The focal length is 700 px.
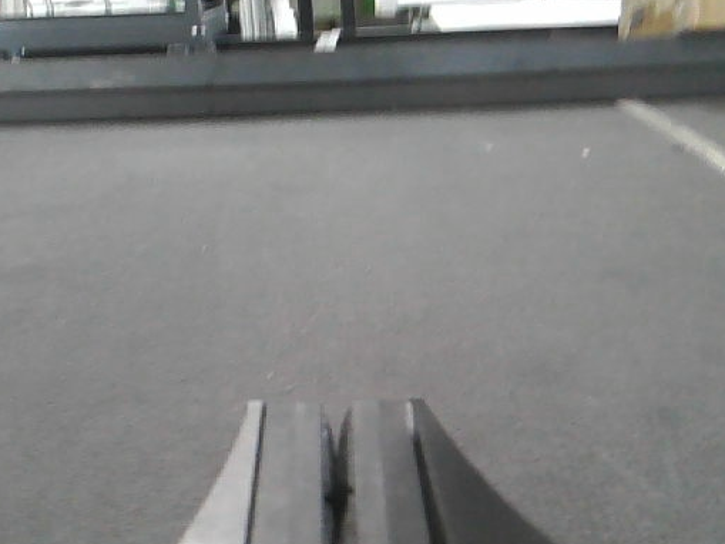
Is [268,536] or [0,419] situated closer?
[268,536]

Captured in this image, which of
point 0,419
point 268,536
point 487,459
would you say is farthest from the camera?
point 0,419

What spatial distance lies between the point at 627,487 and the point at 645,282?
0.197m

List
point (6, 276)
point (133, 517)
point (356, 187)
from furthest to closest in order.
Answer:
1. point (356, 187)
2. point (6, 276)
3. point (133, 517)

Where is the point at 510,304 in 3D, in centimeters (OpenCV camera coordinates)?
(9.2, 2.0, 44.3)

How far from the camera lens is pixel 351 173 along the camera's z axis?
0.689 metres

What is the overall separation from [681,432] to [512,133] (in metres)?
0.504

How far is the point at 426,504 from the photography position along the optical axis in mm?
87

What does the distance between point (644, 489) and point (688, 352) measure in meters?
0.119

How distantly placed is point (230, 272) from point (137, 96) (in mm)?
516

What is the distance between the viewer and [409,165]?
0.698m

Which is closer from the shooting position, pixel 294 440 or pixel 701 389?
pixel 294 440

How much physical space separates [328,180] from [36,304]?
0.298 m

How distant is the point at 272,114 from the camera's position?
0.914 meters

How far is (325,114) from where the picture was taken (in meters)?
0.900

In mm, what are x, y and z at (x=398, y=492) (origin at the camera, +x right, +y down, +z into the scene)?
(4, 28, 89)

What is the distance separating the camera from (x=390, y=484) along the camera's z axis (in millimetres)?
91

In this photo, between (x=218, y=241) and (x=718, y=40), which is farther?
(x=718, y=40)

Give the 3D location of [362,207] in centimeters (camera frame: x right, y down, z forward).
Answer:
(0.0, -5.6, 60.1)

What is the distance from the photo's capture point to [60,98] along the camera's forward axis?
915 mm

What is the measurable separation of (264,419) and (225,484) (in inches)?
0.53

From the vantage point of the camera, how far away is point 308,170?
70.4cm

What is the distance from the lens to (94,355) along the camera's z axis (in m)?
0.405
